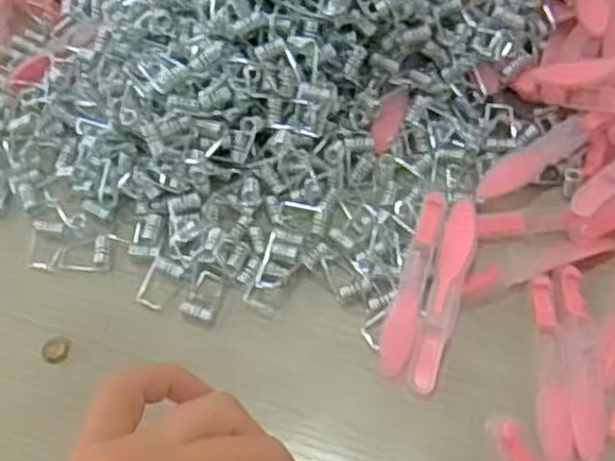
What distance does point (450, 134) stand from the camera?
0.364 m

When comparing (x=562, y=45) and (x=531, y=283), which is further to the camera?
(x=562, y=45)

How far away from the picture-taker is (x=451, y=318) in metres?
0.313

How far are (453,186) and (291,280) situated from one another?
8.8 centimetres

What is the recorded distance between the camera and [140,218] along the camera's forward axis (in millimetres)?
353

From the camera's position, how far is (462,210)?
326mm

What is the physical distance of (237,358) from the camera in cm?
32.0

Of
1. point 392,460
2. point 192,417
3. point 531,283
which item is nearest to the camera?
point 192,417

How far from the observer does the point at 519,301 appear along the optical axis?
1.075 feet

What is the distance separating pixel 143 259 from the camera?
13.51 inches

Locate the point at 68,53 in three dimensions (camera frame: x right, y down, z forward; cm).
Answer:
(-11.7, -8.7, 38.7)

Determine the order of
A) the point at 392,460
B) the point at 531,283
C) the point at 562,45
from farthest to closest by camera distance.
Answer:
1. the point at 562,45
2. the point at 531,283
3. the point at 392,460

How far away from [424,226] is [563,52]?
4.31 inches

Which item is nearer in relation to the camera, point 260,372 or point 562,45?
point 260,372

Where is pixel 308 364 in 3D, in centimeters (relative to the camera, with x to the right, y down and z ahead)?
(0.0, 5.4, 31.9)

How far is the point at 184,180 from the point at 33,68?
0.344 ft

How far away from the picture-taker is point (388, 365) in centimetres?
31.2

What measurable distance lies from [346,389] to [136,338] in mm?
88

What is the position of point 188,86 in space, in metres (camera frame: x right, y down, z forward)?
(-0.053, -0.064, 0.348)

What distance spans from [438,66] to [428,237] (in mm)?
91

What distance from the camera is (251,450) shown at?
241 mm
